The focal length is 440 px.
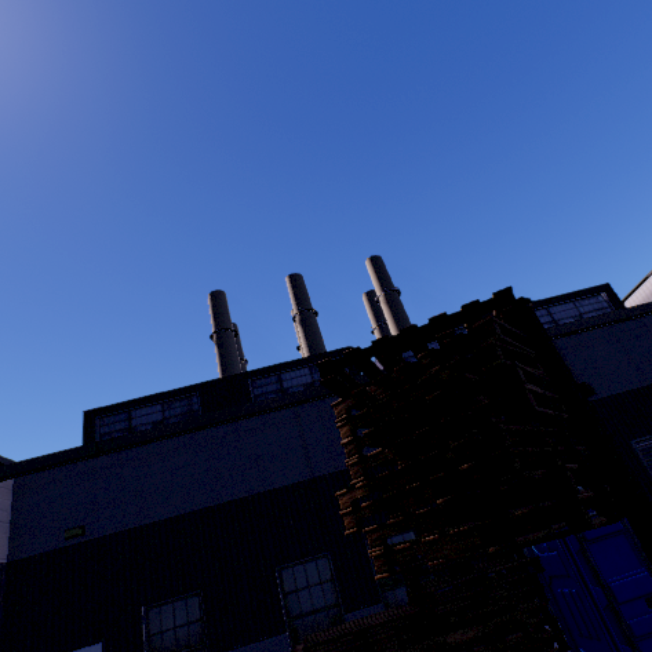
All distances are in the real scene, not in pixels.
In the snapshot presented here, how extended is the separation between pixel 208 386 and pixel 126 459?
16.0 feet

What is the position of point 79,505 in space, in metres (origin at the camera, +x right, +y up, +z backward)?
(-7.09, -5.18, -12.51)

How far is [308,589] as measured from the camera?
11502mm

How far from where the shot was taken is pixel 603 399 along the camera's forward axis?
13944 millimetres

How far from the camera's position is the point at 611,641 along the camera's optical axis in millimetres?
6220

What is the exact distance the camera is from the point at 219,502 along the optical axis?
41.0ft

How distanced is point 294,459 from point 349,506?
8.98 meters

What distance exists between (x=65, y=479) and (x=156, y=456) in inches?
105

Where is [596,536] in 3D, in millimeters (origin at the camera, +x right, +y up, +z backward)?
(4235, -3334, -6866)

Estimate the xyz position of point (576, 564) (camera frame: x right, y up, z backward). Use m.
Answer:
(3.84, -3.68, -6.70)

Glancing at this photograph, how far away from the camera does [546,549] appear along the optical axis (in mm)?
7432

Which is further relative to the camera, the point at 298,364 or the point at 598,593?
the point at 298,364

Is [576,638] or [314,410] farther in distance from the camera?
[314,410]

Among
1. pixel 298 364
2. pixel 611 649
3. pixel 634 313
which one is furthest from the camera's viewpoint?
pixel 298 364

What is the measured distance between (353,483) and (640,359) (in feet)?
47.3

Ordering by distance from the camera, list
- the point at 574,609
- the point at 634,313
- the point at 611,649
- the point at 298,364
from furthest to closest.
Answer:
1. the point at 298,364
2. the point at 634,313
3. the point at 574,609
4. the point at 611,649

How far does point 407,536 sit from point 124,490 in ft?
26.9

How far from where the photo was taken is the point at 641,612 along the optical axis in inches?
251

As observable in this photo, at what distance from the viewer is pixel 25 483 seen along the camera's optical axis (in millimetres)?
12845

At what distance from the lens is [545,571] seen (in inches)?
301

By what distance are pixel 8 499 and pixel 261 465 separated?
722 cm

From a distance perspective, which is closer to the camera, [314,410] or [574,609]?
[574,609]

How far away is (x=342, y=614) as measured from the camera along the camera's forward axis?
1121 cm
